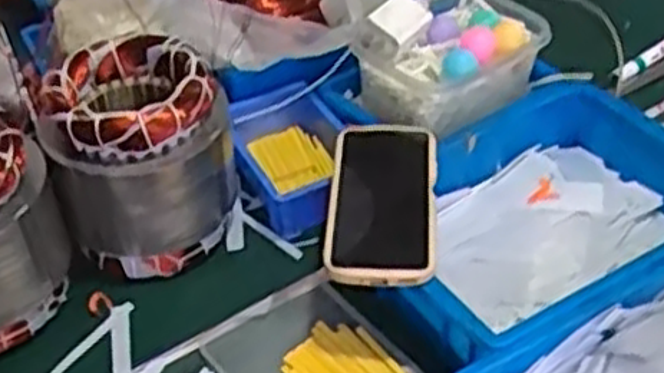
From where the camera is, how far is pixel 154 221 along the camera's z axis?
0.782m

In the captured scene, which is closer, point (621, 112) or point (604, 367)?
point (604, 367)

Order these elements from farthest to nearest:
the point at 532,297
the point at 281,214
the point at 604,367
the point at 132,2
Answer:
the point at 132,2
the point at 281,214
the point at 532,297
the point at 604,367

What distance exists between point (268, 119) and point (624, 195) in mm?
339

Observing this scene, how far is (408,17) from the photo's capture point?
850 mm

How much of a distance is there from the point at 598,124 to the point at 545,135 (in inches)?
1.86

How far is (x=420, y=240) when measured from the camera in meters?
0.704

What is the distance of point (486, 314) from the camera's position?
0.738m

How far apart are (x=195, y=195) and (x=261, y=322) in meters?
0.117

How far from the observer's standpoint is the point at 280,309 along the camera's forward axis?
79.0 centimetres

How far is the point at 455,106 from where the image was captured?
2.784ft

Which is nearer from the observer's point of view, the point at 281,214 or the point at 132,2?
the point at 281,214

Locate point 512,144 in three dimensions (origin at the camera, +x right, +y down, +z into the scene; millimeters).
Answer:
(162, -38, 863)

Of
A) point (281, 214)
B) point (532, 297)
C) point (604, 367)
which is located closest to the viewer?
point (604, 367)

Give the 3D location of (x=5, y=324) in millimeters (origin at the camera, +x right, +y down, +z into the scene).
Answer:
(-257, 109, 742)

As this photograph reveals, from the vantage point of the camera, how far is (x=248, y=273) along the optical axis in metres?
0.817

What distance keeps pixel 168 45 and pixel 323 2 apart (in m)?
0.196

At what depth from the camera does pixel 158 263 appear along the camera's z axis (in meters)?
0.808

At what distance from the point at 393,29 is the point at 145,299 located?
318 mm

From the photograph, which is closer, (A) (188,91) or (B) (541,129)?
(A) (188,91)

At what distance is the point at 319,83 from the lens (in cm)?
91.6

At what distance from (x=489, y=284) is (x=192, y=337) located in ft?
0.797

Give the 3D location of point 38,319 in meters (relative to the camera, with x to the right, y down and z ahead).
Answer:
(-0.238, 0.108, 0.766)
